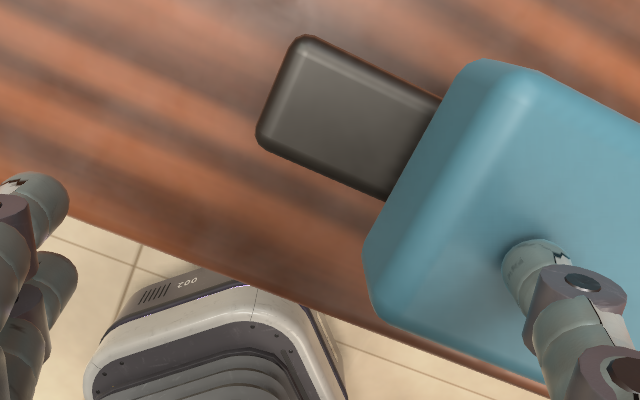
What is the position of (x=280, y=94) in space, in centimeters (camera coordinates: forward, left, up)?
(18.1, 1.5, 4.1)

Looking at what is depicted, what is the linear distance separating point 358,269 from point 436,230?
5.11 inches

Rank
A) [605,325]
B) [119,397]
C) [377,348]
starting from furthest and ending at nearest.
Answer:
[377,348], [119,397], [605,325]

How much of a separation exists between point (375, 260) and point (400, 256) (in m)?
0.018

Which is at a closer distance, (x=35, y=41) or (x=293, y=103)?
(x=293, y=103)

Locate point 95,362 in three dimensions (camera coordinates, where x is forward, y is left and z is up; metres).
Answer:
(0.889, 0.432, -0.312)

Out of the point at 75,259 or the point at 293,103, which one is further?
the point at 75,259

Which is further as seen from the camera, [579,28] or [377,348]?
[377,348]

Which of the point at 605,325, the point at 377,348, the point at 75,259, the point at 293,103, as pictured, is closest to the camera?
the point at 605,325

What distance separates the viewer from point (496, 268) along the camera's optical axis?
139 millimetres

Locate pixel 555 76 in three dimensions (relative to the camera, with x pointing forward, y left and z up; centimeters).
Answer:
(22.3, -11.4, 6.0)

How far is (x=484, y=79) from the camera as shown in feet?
0.443

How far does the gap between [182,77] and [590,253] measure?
184 millimetres

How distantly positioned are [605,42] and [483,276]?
151 millimetres

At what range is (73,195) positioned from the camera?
0.242 m

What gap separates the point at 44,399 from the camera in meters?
1.245

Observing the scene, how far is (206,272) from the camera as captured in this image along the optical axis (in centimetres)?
102.7

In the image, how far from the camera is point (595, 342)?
86 millimetres

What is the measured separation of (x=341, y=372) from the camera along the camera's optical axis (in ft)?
3.564

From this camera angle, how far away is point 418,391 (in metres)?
1.254

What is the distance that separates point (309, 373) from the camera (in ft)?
2.964

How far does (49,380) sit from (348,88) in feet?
4.501

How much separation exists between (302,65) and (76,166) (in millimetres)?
137
